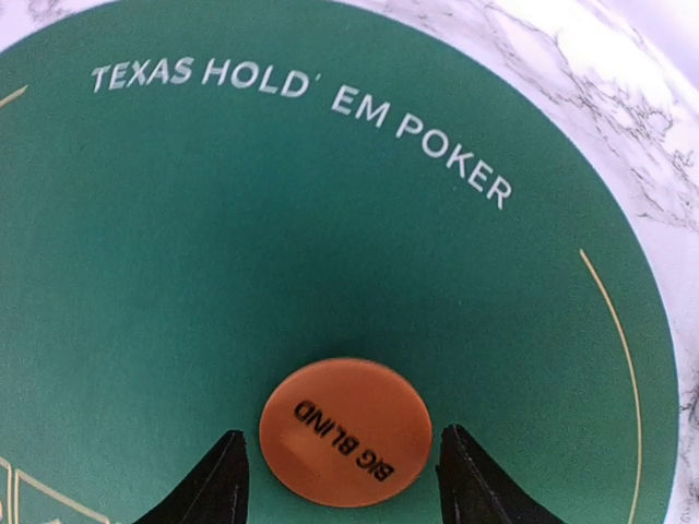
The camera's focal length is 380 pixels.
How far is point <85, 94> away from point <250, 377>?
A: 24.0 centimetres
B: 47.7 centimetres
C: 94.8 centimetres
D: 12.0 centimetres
D
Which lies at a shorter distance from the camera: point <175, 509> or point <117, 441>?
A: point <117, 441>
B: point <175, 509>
B
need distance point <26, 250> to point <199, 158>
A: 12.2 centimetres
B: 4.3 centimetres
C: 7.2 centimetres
C
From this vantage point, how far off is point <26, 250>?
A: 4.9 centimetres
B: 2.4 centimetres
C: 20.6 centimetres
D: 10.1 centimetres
D
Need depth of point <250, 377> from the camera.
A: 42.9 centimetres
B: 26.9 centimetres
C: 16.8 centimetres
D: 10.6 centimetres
D
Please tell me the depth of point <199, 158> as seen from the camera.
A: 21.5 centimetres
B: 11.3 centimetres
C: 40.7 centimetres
B
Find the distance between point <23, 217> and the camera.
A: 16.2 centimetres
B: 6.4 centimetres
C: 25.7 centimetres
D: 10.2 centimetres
D
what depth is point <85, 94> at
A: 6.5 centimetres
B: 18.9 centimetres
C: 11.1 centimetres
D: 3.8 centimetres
C
